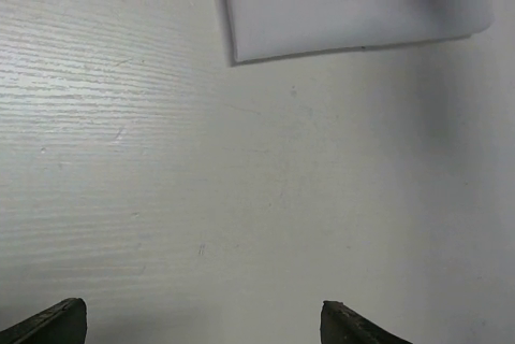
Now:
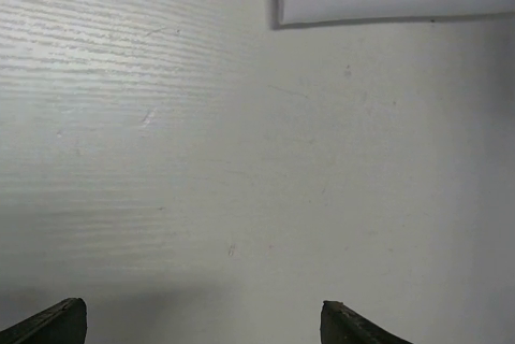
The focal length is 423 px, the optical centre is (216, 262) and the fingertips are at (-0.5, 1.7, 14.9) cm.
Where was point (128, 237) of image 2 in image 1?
[107, 239]
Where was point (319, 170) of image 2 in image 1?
[275, 176]
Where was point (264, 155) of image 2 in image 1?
[225, 164]
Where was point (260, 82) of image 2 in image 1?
[217, 102]
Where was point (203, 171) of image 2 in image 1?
[171, 180]
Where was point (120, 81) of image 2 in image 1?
[95, 104]
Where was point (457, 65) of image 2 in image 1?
[390, 85]
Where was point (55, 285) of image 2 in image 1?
[42, 291]
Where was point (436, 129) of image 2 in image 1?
[377, 138]
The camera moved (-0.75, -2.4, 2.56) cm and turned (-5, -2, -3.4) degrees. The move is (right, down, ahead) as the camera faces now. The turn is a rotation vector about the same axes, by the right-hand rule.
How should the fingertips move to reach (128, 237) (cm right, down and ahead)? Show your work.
Same point in image 1: (107, 239)
Lens distortion: small
With the camera's turn undone = (107, 239) rotated by (5, 2, 3.4) degrees = (124, 196)
Shift in y = 196 - 237 = -41 px
Pixels from centre = 196 - 262 = -66 px
Depth = (focal length × move down - pixels from centre × move ahead) / shift = (423 × (-2.4) - (-66) × 2.56) / (-41) = (-1015.2 - (-168.96)) / (-41) = -846.24 / (-41) = 20.6 cm
Right of the camera = (x - centre x) × depth / focal length = (128 - 216) × 20.6 / 423 = -4.3 cm
Down from the camera = (y - centre y) × depth / focal length = (237 - 262) × 20.6 / 423 = -1.2 cm
Offset = (right, down, depth) - fingertips = (-4.3, -1.2, 20.6) - (-0.5, 1.7, 14.9) = (-3.8, -2.9, 5.7) cm
Between the fingers? no
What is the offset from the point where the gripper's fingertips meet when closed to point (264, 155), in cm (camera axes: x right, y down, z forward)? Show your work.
Same point in image 1: (225, 164)
Lens distortion: small
With the camera's turn undone = (225, 164) rotated by (5, 2, 3.4) degrees = (247, 125)
Shift in y = 125 - 155 = -30 px
Pixels from centre = 125 - 262 = -137 px
Depth = (focal length × move down - pixels from centre × move ahead) / shift = (423 × (-2.4) - (-137) × 2.56) / (-30) = (-1015.2 - (-350.72)) / (-30) = -664.48 / (-30) = 22.1 cm
Right of the camera = (x - centre x) × depth / focal length = (264 - 216) × 22.1 / 423 = 2.5 cm
Down from the camera = (y - centre y) × depth / focal length = (155 - 262) × 22.1 / 423 = -5.6 cm
Offset = (right, down, depth) - fingertips = (2.5, -5.6, 22.1) - (-0.5, 1.7, 14.9) = (3.0, -7.3, 7.2) cm
Between the fingers? no
